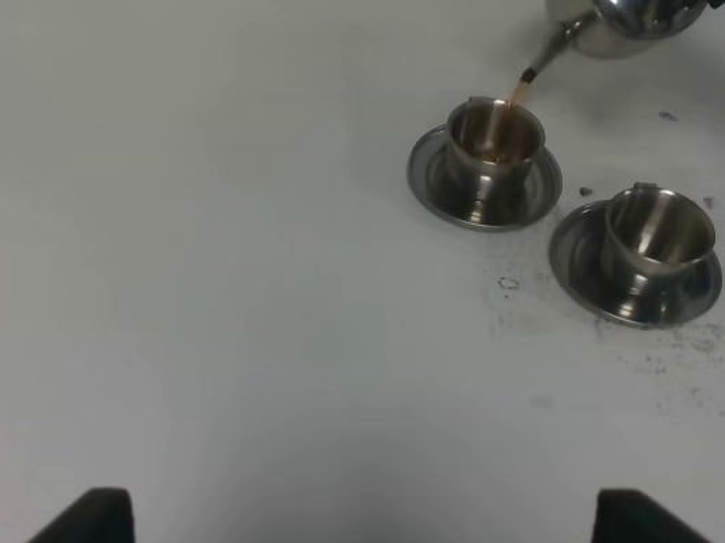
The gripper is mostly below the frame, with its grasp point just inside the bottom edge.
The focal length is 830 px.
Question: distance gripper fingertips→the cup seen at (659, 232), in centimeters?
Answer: 39.1 centimeters

